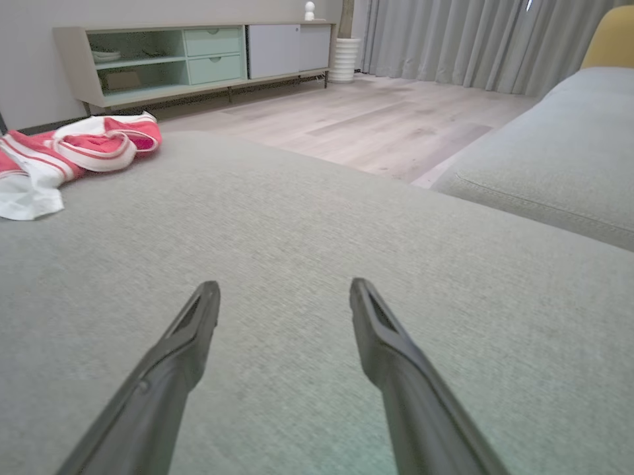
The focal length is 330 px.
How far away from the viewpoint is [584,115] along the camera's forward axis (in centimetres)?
77.2

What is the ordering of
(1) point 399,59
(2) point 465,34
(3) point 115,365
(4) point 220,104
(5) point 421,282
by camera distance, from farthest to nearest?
(1) point 399,59 > (2) point 465,34 > (4) point 220,104 > (5) point 421,282 > (3) point 115,365

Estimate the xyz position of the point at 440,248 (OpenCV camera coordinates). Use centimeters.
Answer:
(9.1, 0.9, 25.4)

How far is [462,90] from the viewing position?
123.33 inches

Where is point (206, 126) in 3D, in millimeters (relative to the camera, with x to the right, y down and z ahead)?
(-652, -656, 1906)

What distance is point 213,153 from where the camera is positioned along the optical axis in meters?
0.429

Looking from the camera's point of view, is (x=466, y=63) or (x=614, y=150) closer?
(x=614, y=150)

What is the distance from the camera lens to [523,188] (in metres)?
0.481

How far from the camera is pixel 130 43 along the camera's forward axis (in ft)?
6.145

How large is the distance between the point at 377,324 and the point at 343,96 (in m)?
2.885

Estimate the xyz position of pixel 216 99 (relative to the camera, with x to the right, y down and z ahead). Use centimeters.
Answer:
(-77.5, -105.7, 250.4)

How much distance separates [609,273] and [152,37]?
243.5 centimetres

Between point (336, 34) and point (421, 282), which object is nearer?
point (421, 282)

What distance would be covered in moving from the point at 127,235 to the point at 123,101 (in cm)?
186.3

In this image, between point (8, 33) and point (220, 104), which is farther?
point (220, 104)

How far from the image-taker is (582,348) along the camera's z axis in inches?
7.06

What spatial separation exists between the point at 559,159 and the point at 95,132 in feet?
2.206

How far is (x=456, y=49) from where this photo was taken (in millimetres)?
3286

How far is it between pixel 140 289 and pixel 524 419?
0.219 m

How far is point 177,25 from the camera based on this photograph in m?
1.782

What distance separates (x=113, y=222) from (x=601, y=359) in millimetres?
345

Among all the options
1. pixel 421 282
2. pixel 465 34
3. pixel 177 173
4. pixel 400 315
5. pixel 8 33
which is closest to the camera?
pixel 400 315

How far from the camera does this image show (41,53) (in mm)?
1632
